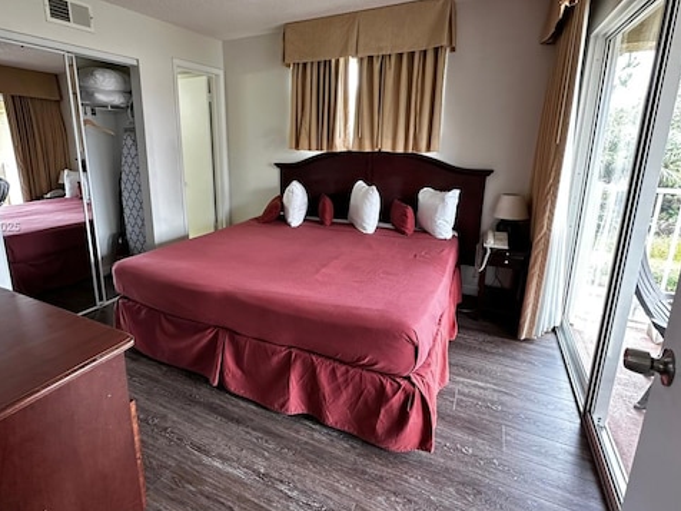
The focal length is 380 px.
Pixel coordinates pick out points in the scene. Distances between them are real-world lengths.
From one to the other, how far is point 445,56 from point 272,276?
7.75 feet

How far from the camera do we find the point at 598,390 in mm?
2004

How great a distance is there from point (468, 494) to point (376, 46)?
3.17 metres

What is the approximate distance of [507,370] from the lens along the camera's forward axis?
99.9 inches

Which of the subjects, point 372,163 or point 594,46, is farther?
point 372,163

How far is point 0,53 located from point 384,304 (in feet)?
9.59

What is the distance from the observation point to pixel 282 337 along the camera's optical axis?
76.0 inches

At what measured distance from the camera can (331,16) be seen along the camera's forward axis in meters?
3.29

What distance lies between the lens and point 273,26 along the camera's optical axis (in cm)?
350

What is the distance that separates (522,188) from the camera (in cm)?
330

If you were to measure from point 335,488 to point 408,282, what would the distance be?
3.41 feet

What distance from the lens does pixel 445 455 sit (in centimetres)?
187

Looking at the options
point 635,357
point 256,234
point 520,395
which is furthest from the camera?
point 256,234

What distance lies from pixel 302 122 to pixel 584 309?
9.07ft

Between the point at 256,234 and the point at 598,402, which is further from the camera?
the point at 256,234

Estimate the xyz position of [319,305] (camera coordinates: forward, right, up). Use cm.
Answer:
(187, -11, -23)

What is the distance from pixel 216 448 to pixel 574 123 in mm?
2732

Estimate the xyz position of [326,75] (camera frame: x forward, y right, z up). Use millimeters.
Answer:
(3510, -147, 1719)

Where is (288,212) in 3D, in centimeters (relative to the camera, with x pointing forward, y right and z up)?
(339, -49, 40)

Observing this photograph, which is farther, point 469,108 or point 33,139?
point 469,108

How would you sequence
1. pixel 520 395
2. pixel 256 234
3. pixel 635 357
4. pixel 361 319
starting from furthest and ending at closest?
1. pixel 256 234
2. pixel 520 395
3. pixel 361 319
4. pixel 635 357

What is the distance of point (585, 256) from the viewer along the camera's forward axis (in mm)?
2843

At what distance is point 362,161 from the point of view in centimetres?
358
